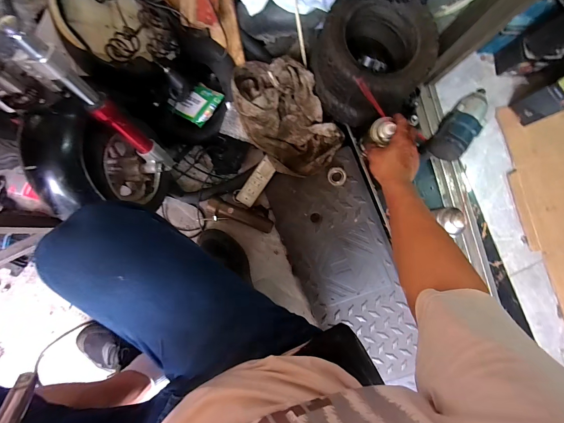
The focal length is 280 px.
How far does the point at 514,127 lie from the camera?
79.7cm

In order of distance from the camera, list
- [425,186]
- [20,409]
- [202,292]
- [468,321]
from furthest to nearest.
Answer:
1. [425,186]
2. [202,292]
3. [468,321]
4. [20,409]

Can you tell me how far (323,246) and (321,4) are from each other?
57.2 centimetres

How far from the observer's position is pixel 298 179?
2.495 ft

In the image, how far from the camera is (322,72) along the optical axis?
2.129ft

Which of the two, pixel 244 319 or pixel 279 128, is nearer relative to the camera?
pixel 244 319

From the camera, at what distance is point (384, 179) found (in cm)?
51.5

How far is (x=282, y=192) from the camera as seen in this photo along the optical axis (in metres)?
0.78

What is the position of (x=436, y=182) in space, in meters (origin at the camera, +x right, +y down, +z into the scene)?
(0.419, -0.078, 0.756)

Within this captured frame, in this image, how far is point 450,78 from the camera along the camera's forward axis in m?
0.80

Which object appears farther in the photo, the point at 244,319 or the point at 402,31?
the point at 402,31

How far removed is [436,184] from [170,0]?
815 mm

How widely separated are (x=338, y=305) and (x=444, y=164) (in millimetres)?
473

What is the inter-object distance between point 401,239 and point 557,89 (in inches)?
25.30

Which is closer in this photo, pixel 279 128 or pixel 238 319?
pixel 238 319

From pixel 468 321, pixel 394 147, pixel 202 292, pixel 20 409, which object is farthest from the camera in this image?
pixel 394 147

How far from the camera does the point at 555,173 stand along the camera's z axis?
773 millimetres

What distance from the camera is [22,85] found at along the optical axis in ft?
1.46

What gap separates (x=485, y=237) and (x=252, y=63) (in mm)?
755

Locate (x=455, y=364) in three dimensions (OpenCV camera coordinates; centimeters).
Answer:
(15.1, 13.3, 24.5)

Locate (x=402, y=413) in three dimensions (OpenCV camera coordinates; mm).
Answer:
(98, 164, 232)

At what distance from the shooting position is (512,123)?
31.45 inches

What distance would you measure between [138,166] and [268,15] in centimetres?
45.5
